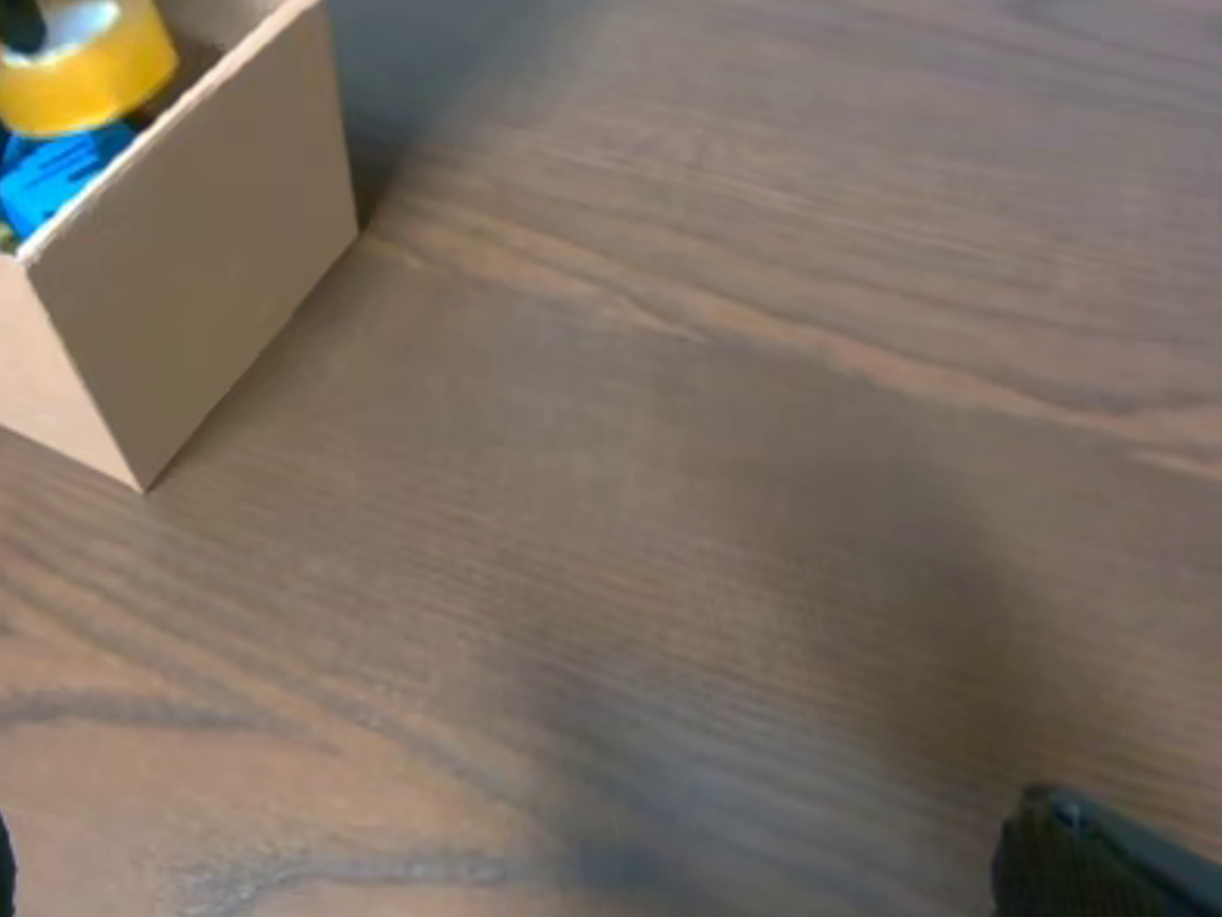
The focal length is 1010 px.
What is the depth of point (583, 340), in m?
0.355
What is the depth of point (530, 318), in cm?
36.1
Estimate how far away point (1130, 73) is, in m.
0.437
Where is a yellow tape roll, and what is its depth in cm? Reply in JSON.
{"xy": [63, 88], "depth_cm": 28.8}
